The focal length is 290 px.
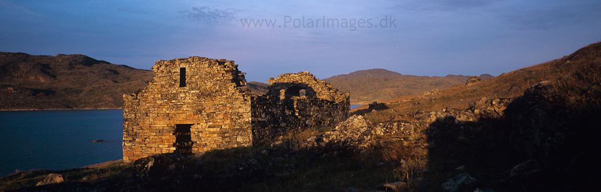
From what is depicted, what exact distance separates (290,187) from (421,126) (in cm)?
457

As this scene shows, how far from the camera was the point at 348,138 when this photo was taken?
9.19 m

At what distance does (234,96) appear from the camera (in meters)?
12.7

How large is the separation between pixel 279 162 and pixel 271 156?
0.73m

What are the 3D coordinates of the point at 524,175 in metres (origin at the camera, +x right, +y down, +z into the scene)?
(3.58, 1.27, 4.65)

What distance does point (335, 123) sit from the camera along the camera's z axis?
60.3ft

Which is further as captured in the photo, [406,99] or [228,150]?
[406,99]

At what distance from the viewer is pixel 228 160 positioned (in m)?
10.2

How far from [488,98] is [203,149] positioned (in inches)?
445

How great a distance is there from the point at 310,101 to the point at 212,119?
18.3 feet

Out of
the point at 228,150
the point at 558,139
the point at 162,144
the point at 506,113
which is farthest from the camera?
the point at 162,144

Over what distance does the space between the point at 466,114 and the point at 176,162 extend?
7.95 m

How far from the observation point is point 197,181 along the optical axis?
21.6 ft

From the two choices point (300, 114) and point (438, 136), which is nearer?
point (438, 136)

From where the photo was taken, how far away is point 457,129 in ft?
26.8

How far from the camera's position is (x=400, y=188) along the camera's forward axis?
538 centimetres

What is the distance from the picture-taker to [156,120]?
14.0m

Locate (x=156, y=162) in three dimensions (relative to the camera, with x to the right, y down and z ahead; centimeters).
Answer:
(-333, 154, 675)

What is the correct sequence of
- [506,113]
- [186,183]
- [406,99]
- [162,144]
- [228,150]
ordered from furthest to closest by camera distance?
[406,99], [162,144], [228,150], [506,113], [186,183]

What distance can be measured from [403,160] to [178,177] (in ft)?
17.6

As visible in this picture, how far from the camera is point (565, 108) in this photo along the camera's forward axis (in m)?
4.69

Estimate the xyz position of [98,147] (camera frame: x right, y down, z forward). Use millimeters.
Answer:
(-30474, 7710, 43875)

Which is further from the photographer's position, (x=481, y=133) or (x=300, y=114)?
(x=300, y=114)
